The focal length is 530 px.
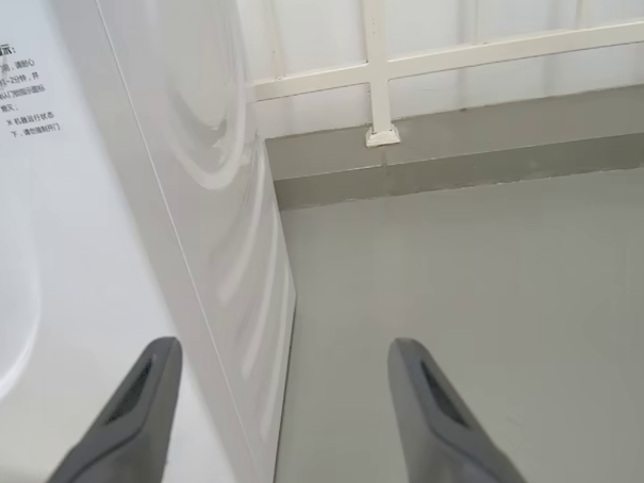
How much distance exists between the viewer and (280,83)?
104.9cm

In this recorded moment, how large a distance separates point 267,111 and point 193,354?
2.724ft

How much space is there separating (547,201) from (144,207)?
0.83m

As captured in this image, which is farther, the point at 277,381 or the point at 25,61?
the point at 277,381

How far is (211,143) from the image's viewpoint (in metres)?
0.46

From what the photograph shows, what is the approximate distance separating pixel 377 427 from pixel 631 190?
64.1 centimetres

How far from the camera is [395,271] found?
0.87 meters

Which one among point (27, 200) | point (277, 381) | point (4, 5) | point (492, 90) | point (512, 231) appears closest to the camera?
point (4, 5)

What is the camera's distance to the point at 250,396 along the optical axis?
19.95 inches

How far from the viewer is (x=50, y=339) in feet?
1.15

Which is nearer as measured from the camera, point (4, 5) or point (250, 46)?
point (4, 5)

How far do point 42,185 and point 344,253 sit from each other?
0.68 m

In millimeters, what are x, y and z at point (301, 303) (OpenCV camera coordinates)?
(-35, 102, 834)

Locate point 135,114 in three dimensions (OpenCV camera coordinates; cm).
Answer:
(-11.5, -7.8, 31.3)

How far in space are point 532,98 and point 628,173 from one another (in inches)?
9.47

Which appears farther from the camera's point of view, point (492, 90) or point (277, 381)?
point (492, 90)

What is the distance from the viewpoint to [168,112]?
1.205 feet

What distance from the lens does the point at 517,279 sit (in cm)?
81.1

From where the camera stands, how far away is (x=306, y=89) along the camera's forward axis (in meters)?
1.05

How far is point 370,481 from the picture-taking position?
561 millimetres

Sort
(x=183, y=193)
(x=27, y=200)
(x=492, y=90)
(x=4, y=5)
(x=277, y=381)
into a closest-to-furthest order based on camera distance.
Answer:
(x=4, y=5), (x=27, y=200), (x=183, y=193), (x=277, y=381), (x=492, y=90)

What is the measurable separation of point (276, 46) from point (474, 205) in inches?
19.07

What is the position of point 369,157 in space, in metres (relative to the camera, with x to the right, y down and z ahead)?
(0.089, -0.160, 1.044)
